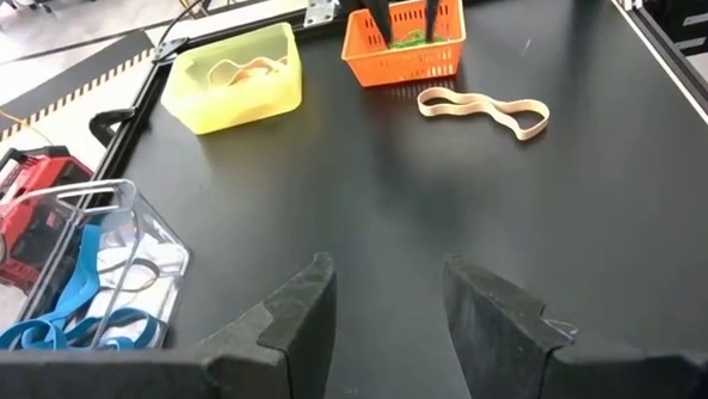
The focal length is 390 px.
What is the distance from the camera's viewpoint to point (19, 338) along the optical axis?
381mm

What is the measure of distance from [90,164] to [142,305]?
7.235ft

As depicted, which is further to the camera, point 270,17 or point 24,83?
point 24,83

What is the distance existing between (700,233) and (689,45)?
0.523 metres

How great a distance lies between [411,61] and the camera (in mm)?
488

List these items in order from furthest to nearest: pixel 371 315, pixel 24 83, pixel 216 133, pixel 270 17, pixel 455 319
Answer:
pixel 24 83 > pixel 270 17 > pixel 216 133 > pixel 371 315 > pixel 455 319

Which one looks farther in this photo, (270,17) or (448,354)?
(270,17)

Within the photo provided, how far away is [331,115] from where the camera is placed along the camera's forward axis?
0.521m

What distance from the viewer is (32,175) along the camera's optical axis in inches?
58.44

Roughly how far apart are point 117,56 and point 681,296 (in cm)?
356.6

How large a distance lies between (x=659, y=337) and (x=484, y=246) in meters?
0.142

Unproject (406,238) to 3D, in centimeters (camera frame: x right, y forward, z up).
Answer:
(5.2, 38.1, -3.8)

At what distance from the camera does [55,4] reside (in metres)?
4.026

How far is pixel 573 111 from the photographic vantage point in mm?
423

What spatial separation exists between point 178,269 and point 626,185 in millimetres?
464

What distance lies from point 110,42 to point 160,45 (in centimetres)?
307.5

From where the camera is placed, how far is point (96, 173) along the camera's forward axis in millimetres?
553

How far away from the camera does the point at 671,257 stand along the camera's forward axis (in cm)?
31.0

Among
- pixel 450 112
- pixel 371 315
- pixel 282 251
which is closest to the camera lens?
pixel 371 315

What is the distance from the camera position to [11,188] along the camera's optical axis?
1.461 meters

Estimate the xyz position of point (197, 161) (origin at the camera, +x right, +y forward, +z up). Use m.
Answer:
(-0.216, 0.535, 0.052)

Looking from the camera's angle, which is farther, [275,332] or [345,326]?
[345,326]

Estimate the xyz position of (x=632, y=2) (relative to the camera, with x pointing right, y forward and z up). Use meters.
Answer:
(0.364, 0.503, 0.257)
